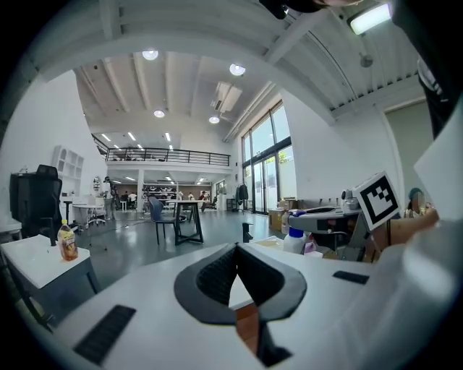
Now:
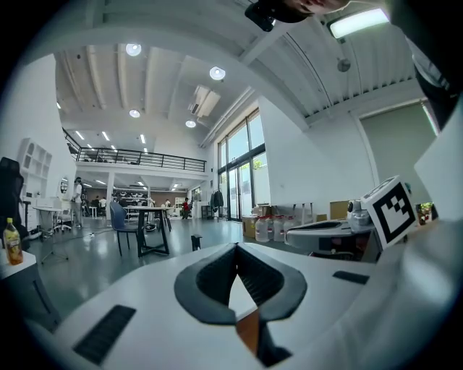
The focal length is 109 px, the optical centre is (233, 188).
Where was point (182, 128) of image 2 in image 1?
[206, 125]
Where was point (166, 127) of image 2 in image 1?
[189, 124]
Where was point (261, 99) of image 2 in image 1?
[284, 92]
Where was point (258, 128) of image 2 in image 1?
[283, 121]
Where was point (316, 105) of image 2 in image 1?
[341, 98]
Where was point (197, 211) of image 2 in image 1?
[222, 204]
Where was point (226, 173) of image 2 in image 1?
[250, 166]
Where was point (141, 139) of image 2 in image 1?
[166, 137]
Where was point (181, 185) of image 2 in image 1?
[206, 179]
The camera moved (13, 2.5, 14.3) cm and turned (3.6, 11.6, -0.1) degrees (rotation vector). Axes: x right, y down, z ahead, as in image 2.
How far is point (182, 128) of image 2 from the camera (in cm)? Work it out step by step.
In image 1: (206, 125)
Lens distortion: too large to triangulate
Estimated depth: about 609.0 cm
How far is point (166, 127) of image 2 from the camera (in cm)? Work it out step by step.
In image 1: (189, 124)
Lens distortion: too large to triangulate
Estimated depth: about 556.2 cm
